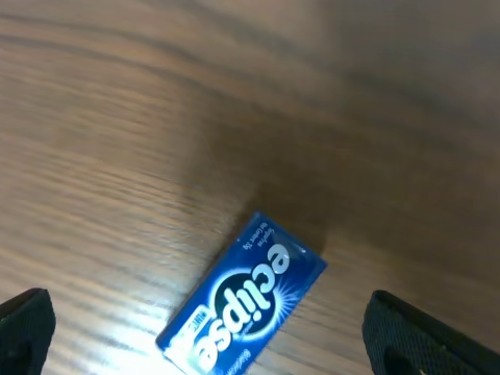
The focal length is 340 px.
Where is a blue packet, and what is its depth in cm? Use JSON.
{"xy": [225, 324], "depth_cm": 14.9}
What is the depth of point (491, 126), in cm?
16.4
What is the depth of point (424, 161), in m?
0.17
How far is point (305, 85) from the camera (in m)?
0.18
